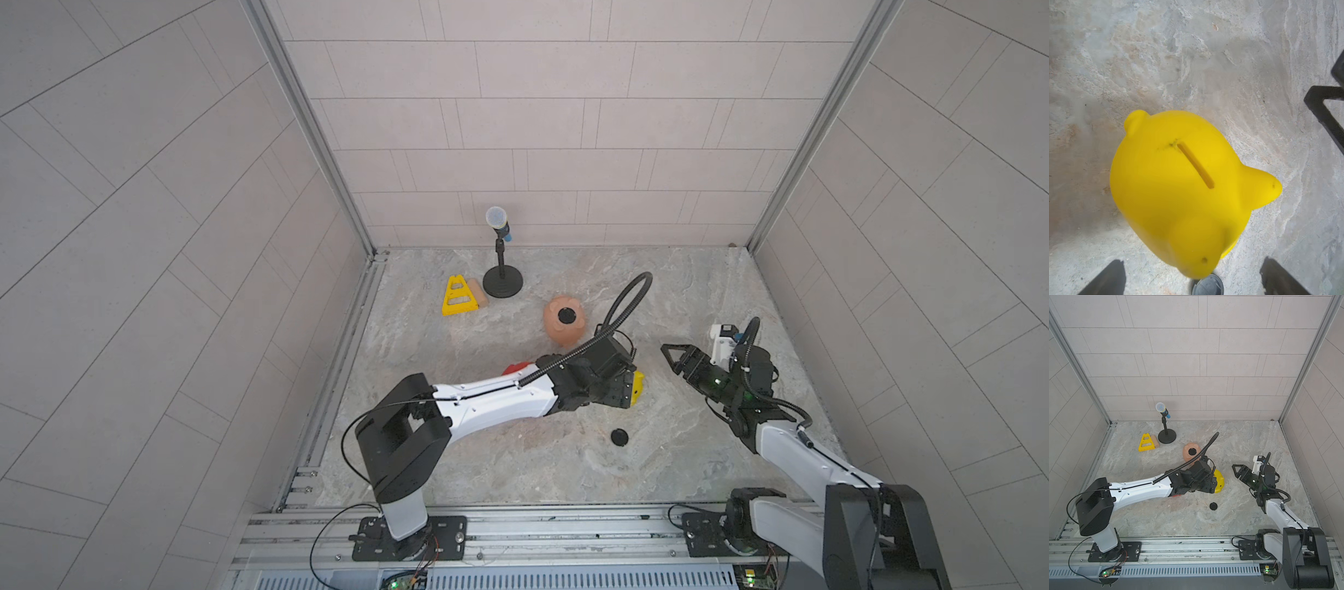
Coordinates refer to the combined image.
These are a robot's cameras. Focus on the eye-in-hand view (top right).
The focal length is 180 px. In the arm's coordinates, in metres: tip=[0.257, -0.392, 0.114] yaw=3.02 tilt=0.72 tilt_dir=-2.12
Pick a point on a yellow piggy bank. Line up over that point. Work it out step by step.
Yellow piggy bank: at (1176, 183)
Where the gripper would land: (1194, 264)
Offset right in the picture ≈ -0.008 m
Offset up in the picture ≈ 0.040 m
Picture right, in the arm's axes = (cos(yaw), sin(yaw)) = (cos(3.02), sin(3.02)) = (-0.993, 0.121)
Picture up, in the arm's axes = (-sin(yaw), cos(yaw)) = (-0.121, -0.993)
Move = offset right × picture right + offset up × picture up = -0.008 × (-0.993, 0.121) + 0.040 × (-0.121, -0.993) = (0.003, -0.041) m
New position = tip + move = (0.257, -0.392) + (0.003, -0.041) = (0.260, -0.433) m
Distance to move = √(0.003² + (-0.041)²) = 0.041 m
Lined up to begin with (within 0.02 m)? 0.041 ≥ 0.02, so no
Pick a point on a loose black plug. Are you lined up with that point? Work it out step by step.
Loose black plug: at (1207, 293)
Where the gripper would land: (1194, 264)
Offset right in the picture ≈ 0.050 m
Offset up in the picture ≈ -0.063 m
Picture right, in the arm's axes = (cos(yaw), sin(yaw)) = (cos(3.02), sin(3.02)) = (-0.993, 0.121)
Picture up, in the arm's axes = (-sin(yaw), cos(yaw)) = (-0.121, -0.993)
Move = offset right × picture right + offset up × picture up = 0.050 × (-0.993, 0.121) + (-0.063) × (-0.121, -0.993) = (-0.042, 0.069) m
New position = tip + move = (0.257, -0.392) + (-0.042, 0.069) = (0.215, -0.323) m
Distance to move = √((-0.042)² + 0.069²) = 0.081 m
Lined up (within 0.02 m)? 0.081 ≥ 0.02, so no
